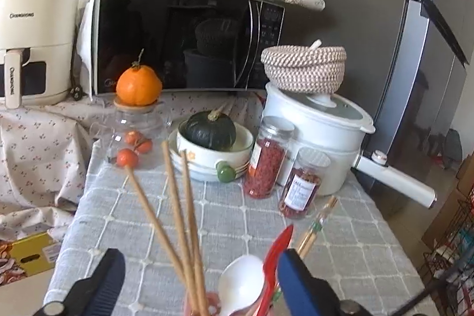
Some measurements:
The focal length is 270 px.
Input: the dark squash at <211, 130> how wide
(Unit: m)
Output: 0.096 meters
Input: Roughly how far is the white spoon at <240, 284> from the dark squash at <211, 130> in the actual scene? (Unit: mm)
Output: 338 millimeters
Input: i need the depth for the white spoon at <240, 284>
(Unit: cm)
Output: 20.7 centimeters
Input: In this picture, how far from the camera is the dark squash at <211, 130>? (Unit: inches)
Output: 19.4 inches
